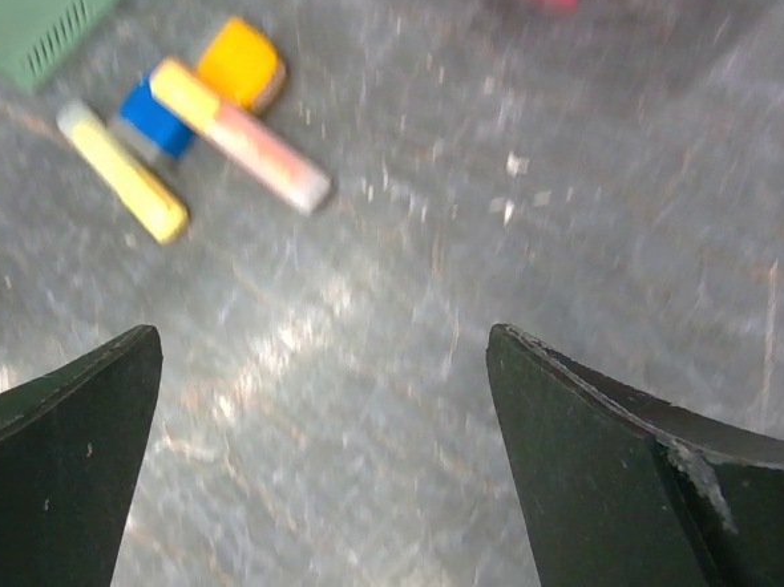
Would the gripper have to move left or right to meet the blue eraser? left
How much more must the gripper move forward for its fingers to be level with the yellow highlighter at <138, 187>? Roughly is fine. 17 centimeters
gripper axis vs the orange highlighter at <227, 128>: inside 5 centimeters? no
Relative to the TCP, is the yellow highlighter at <138, 187> off to the right? no
